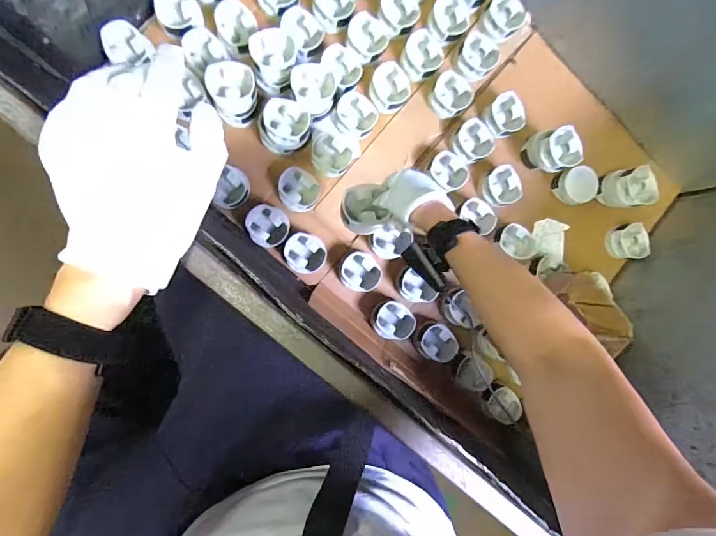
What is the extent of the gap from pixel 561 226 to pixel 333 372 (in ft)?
2.293

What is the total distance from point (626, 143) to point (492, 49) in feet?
1.131

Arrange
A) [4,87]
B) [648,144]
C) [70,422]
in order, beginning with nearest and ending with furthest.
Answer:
[70,422] → [4,87] → [648,144]

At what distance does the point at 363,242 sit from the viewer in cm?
74.8

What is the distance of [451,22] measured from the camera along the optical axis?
29.08 inches

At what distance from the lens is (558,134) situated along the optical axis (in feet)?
2.385

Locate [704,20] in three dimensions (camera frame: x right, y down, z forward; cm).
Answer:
(61.3, -43.7, 67.5)

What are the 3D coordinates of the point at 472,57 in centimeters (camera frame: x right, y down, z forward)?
(22.3, -41.0, 74.9)

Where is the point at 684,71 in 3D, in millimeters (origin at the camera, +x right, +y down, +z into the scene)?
(651, -393, 762)

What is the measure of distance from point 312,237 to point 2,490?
1.799 ft

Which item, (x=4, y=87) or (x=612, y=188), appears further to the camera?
(x=612, y=188)

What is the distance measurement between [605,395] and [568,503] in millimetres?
73

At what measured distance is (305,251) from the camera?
2.381 feet

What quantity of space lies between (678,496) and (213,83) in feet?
2.383

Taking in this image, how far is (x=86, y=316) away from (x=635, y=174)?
904mm

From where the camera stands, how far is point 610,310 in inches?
28.48

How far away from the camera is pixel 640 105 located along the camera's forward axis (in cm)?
86.3

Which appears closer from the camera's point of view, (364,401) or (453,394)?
(364,401)

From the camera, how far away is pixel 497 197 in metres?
0.763

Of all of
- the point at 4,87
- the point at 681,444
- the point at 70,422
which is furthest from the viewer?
the point at 681,444

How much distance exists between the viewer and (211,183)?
278mm

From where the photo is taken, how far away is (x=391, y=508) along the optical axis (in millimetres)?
356

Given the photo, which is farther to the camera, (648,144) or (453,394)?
(648,144)
